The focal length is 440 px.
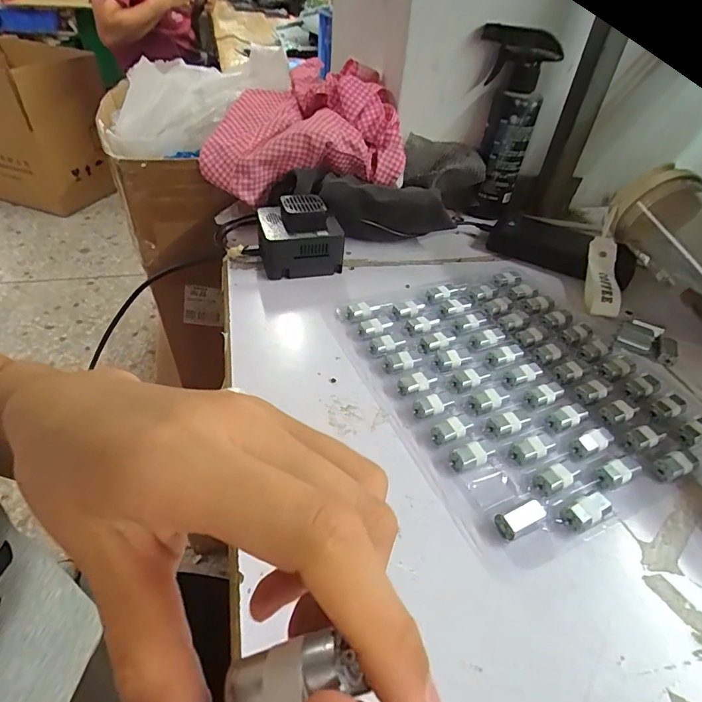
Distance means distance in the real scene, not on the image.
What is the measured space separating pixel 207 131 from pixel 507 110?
1.173 feet

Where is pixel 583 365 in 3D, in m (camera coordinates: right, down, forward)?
(0.193, 0.012, 0.365)

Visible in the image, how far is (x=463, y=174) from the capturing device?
54.1 cm

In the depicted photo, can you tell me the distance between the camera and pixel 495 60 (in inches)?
20.45

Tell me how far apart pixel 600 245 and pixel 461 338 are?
0.724ft

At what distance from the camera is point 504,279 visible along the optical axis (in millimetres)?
453

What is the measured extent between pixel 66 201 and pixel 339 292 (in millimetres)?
2008

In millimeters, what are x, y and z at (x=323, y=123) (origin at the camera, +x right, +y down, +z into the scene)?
(-31, -258, 498)

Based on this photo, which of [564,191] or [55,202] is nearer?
[564,191]

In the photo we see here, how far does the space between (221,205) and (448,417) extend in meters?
0.365

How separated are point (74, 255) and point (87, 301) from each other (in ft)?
0.988

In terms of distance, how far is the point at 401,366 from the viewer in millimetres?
346

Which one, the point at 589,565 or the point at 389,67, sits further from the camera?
the point at 389,67

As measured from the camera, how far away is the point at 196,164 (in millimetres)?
492

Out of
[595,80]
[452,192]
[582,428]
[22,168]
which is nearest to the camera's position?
[582,428]

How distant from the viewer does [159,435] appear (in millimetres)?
98

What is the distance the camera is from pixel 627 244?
492 millimetres

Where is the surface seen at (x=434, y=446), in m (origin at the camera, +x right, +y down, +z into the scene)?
(0.057, 0.065, 0.300)

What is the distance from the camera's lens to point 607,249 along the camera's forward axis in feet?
1.519

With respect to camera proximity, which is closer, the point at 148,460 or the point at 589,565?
the point at 148,460

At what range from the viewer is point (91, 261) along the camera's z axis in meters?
1.693

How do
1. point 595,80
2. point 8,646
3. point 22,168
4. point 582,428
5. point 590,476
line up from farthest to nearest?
point 22,168 → point 595,80 → point 582,428 → point 590,476 → point 8,646

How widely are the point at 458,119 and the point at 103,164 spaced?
1891 millimetres
